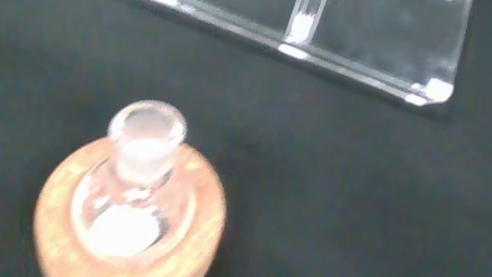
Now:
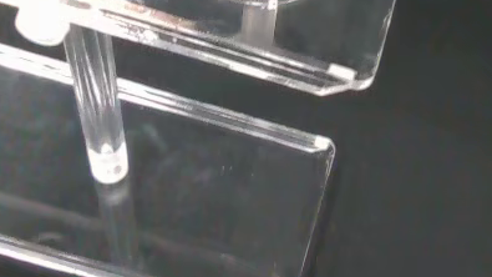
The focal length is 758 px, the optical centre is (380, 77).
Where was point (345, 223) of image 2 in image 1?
[480, 48]
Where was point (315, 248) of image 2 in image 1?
[461, 60]
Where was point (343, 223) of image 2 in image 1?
[478, 47]
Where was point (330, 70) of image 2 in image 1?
out of view
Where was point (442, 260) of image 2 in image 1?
out of view
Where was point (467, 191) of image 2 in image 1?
out of view
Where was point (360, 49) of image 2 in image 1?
out of view
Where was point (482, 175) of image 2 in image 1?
out of view
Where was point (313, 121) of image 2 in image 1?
out of view
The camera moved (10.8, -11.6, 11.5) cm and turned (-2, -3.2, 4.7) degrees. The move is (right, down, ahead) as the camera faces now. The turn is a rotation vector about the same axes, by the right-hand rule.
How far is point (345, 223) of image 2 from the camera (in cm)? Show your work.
Match in image 1: (480, 48)
Lens distortion: small
With the camera's turn undone = (480, 48) rotated by (2, 3.2, -4.7) degrees = (520, 11)
Disparity in y = 11 - 223 = -212 px
Pixels from centre = 11 - 77 = -66 px
Depth = (focal length * move down - pixels from centre * move ahead) / disparity = (758 * (-11.6) - (-66) * 11.5) / (-212) = (-8792.8 - (-759)) / (-212) = -8033.8 / (-212) = 37.9 cm
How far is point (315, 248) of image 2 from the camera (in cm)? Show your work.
Match in image 1: (461, 60)
Lens distortion: small
With the camera's turn undone = (461, 60) rotated by (2, 3.2, -4.7) degrees = (501, 25)
Disparity in y = 25 - 248 = -223 px
Pixels from centre = 25 - 77 = -52 px
Depth = (focal length * move down - pixels from centre * move ahead) / disparity = (758 * (-11.6) - (-52) * 11.5) / (-223) = (-8792.8 - (-598)) / (-223) = -8194.8 / (-223) = 36.7 cm
